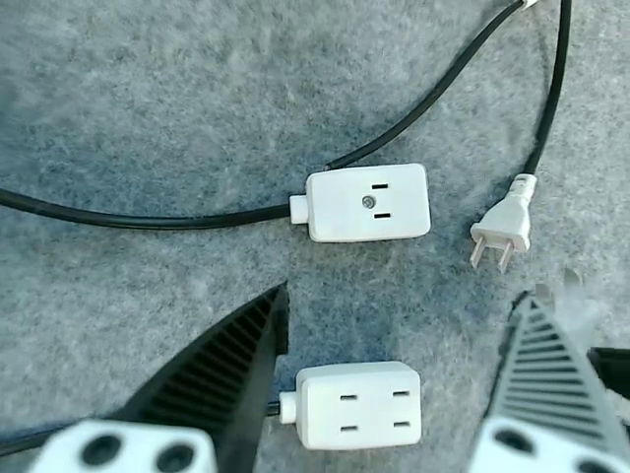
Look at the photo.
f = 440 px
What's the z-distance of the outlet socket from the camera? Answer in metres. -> around 0.173 m
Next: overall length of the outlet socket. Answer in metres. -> around 0.057 m
